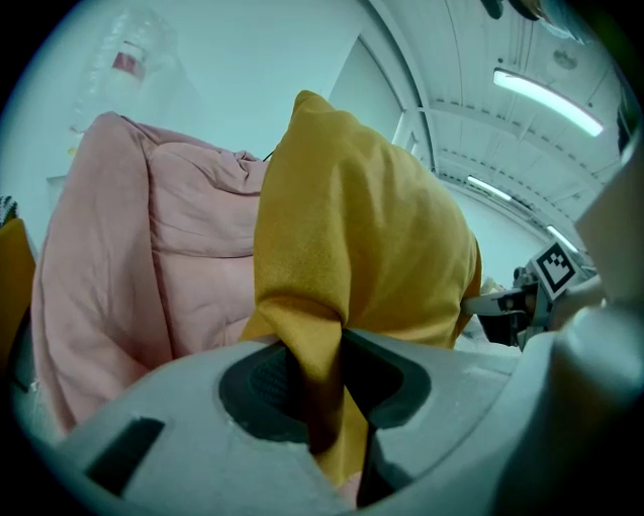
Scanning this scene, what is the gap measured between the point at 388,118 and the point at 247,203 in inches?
98.23

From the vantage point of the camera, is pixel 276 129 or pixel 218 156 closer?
pixel 218 156

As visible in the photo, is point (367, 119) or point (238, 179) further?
point (367, 119)

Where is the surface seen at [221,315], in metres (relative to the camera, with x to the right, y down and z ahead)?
(-0.200, 0.116, 0.265)

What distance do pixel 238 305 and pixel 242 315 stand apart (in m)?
0.026

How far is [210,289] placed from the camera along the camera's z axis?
25.1 centimetres

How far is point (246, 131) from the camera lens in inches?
25.93

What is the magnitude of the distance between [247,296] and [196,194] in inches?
9.09

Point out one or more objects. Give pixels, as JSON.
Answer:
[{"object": "pillow", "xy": [363, 223]}]

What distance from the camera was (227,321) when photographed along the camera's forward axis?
0.905 ft

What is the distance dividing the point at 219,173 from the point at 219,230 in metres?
0.109

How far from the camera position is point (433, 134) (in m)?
2.094

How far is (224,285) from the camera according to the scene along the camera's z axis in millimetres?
278

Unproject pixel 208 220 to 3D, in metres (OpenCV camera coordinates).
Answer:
(-0.207, -0.068, 0.237)

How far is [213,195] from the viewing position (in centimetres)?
23.5

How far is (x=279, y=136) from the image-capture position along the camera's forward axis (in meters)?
0.803

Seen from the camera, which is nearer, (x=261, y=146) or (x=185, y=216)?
(x=185, y=216)

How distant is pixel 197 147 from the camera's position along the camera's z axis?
203 mm
